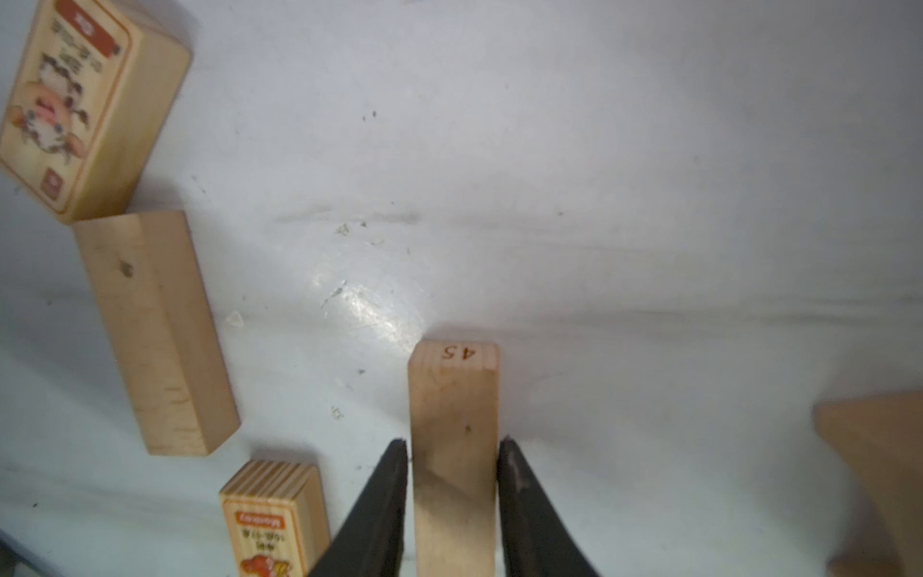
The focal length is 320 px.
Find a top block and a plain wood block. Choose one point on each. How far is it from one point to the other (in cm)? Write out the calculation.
Top block: pixel (104, 67), depth ≈ 8.3 cm
Plain wood block: pixel (136, 249), depth ≈ 9.3 cm
Difference across the image ≈ 4.3 cm
Depth difference = 9.3 − 8.3 = 1.0 cm
Distance = √(difference across the image² + depth difference²) = √(4.3² + 1.0²) = 4.4 cm
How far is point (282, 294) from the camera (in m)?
0.105
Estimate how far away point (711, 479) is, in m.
0.095
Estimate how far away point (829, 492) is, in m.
0.090
